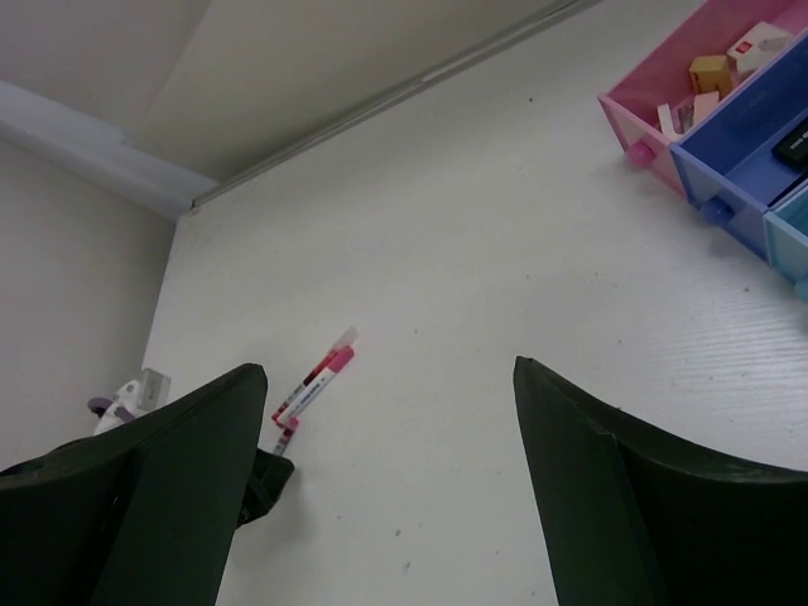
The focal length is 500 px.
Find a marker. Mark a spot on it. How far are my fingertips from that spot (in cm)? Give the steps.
Where the fingertips would meet: at (389, 371), depth: about 14.9 cm
Marker: at (344, 356), depth: about 52.2 cm
Ahead = object depth - fingertip depth = 52.2 - 14.9 = 37.3 cm
Right of the fingertips: about -6.0 cm
Down from the fingertips: about 3.3 cm
Total distance = sqrt(ahead^2 + right^2 + down^2) = sqrt(37.3^2 + (-6.0)^2 + 3.3^2) = 37.9 cm
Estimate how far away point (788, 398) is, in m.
0.30
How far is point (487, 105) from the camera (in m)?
0.53
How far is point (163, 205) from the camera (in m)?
0.94
